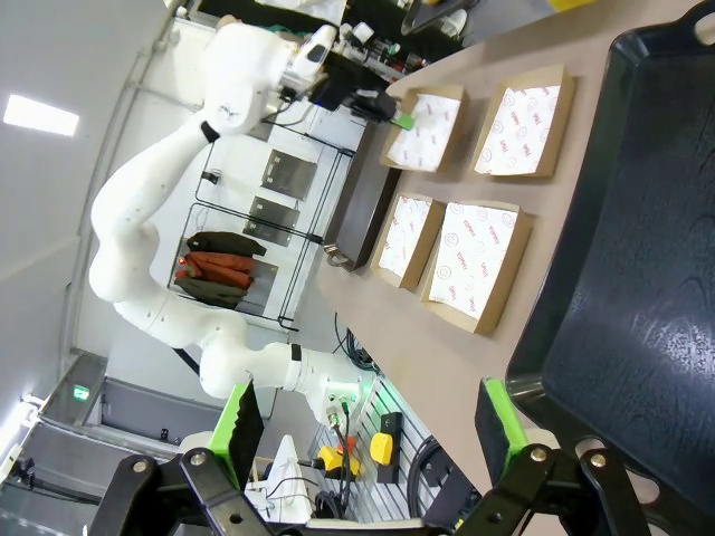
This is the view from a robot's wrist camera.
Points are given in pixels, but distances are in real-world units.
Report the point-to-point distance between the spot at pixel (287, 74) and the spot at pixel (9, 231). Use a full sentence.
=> In the real scene, the spot at pixel (287, 74) and the spot at pixel (9, 231) are separated by 286 centimeters, point to point.
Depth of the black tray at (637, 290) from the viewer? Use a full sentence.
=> The black tray at (637, 290) appears at a camera distance of 27 centimeters.
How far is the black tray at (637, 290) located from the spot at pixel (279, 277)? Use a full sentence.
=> The distance separating the black tray at (637, 290) and the spot at pixel (279, 277) is roughly 416 centimeters.
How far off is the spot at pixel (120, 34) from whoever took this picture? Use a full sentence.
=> From the lens, the spot at pixel (120, 34) is about 256 centimeters away.
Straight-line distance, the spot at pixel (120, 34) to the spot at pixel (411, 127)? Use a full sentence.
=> In the real scene, the spot at pixel (120, 34) and the spot at pixel (411, 127) are separated by 336 centimeters, point to point.
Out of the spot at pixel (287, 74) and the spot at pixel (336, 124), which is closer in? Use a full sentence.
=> Measured from the camera, the closer of the spot at pixel (287, 74) and the spot at pixel (336, 124) is the spot at pixel (287, 74).
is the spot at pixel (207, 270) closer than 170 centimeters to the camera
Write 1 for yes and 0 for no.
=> 0
